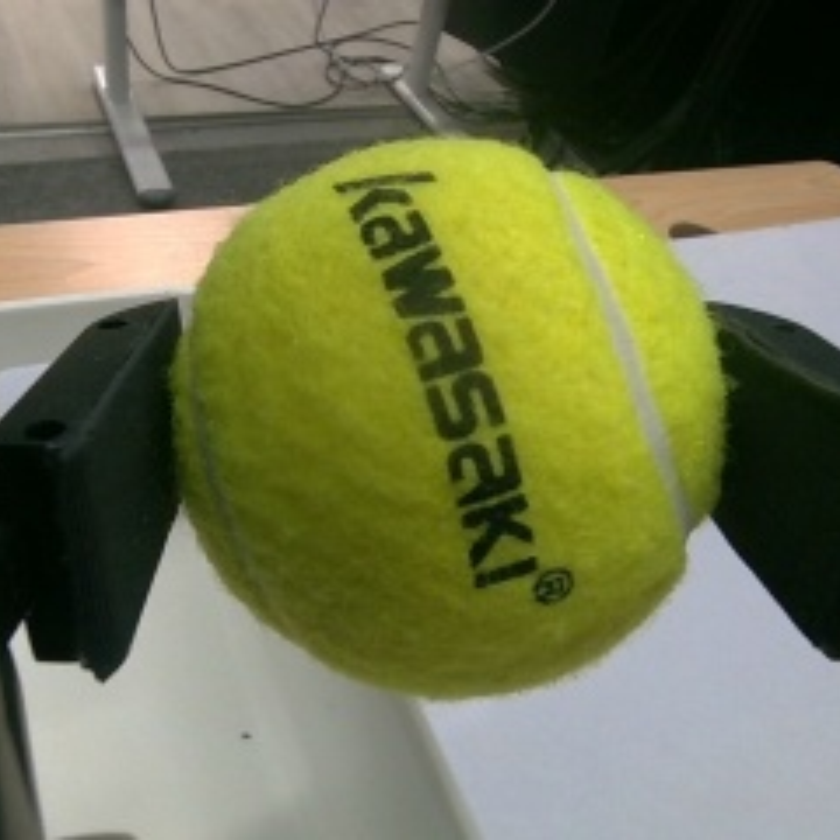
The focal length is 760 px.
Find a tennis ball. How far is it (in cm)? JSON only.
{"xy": [446, 376], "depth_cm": 6.0}
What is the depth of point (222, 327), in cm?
6.8
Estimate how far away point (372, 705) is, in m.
0.175
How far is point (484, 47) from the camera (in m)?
2.157
